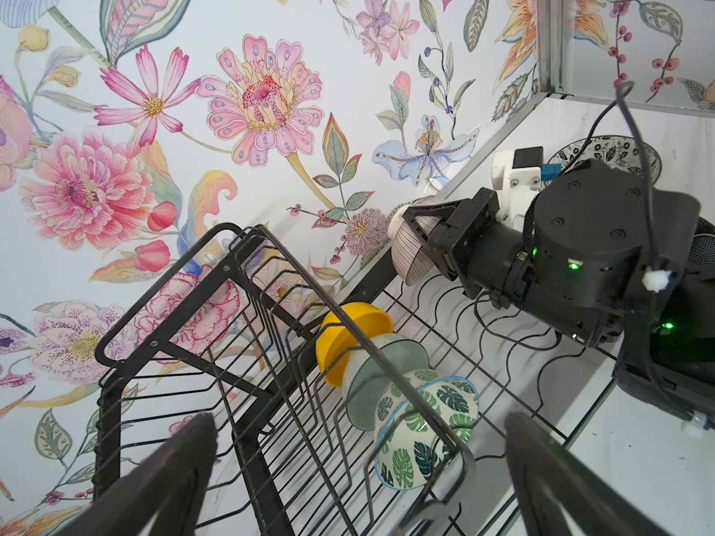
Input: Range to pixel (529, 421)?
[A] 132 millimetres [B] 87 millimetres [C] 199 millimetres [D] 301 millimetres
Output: [B] 87 millimetres
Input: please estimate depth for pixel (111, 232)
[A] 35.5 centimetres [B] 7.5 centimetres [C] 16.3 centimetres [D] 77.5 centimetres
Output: [A] 35.5 centimetres
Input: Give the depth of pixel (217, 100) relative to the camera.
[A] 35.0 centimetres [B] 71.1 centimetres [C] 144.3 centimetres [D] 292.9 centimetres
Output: [A] 35.0 centimetres
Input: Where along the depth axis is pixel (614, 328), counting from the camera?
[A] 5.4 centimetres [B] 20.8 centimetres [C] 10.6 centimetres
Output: [B] 20.8 centimetres
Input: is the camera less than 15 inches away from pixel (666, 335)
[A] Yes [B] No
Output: [A] Yes
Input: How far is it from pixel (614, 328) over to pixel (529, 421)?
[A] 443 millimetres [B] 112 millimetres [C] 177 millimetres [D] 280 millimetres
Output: [C] 177 millimetres
